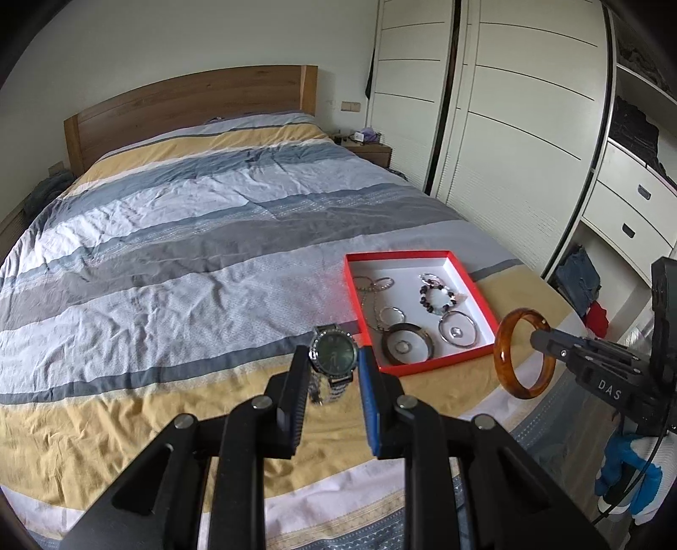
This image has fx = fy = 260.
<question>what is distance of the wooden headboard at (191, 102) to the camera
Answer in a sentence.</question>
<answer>The camera sees the wooden headboard at (191, 102) at a depth of 1164 mm.</answer>
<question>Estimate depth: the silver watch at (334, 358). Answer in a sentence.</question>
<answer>Looking through the camera, the silver watch at (334, 358) is about 109 mm away.</answer>
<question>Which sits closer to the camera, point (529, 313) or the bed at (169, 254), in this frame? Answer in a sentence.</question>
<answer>When point (529, 313) and the bed at (169, 254) are compared by distance to the camera, the closer is point (529, 313).</answer>
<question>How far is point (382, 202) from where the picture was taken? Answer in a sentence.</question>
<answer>Looking through the camera, point (382, 202) is about 686 mm away.</answer>
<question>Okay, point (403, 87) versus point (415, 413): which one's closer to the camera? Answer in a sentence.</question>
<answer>In this photo, of point (403, 87) and point (415, 413), the one closer to the camera is point (415, 413).</answer>
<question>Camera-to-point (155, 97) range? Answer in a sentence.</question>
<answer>Point (155, 97) sits 1015 mm from the camera.</answer>
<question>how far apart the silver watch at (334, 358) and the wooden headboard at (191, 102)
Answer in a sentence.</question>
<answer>Between the silver watch at (334, 358) and the wooden headboard at (191, 102), the distance is 1846 mm.</answer>
